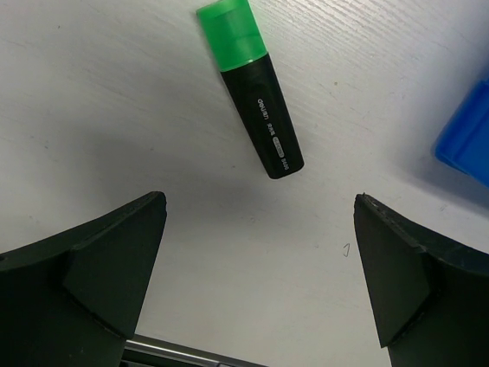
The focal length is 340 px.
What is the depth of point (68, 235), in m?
0.095
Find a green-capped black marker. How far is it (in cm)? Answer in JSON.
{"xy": [228, 21], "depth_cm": 16.6}
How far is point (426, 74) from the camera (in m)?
0.206
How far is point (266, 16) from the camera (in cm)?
18.1
